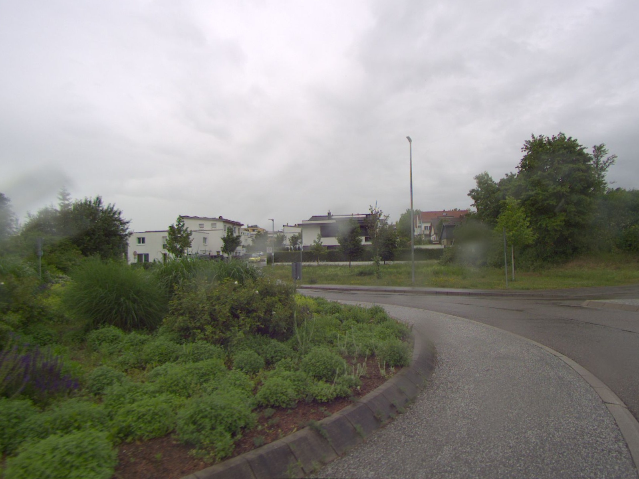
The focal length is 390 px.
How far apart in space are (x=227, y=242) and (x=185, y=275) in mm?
66018

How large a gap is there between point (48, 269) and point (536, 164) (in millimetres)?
36671

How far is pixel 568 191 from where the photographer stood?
3082 centimetres

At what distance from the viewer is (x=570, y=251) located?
30.9 meters

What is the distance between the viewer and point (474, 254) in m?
38.3

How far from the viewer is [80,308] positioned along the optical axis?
5.96 metres

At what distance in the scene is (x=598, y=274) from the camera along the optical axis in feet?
82.8

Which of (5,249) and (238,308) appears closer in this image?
(238,308)

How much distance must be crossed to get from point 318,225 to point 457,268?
115 feet

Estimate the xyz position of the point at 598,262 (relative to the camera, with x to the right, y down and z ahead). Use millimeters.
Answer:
(20060, 1622, 28453)

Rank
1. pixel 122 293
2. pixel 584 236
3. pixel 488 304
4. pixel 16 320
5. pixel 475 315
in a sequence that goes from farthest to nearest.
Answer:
pixel 584 236 → pixel 488 304 → pixel 475 315 → pixel 122 293 → pixel 16 320

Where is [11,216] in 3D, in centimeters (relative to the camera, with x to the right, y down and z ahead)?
(-2947, -207, 3743)

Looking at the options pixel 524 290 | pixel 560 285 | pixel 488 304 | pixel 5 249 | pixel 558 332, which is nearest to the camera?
pixel 558 332

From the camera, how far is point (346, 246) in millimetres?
45574

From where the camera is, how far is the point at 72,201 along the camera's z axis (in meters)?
36.7

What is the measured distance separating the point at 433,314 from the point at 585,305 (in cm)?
713

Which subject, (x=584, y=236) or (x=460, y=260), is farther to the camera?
(x=460, y=260)

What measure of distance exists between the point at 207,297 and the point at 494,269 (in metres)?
31.5

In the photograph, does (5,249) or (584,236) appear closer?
(5,249)

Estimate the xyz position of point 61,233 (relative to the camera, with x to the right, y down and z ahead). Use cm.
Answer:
(-2296, -49, 3478)

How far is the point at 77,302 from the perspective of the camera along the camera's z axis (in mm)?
5956

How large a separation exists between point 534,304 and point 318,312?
8167 millimetres

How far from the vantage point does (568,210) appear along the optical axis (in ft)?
97.4
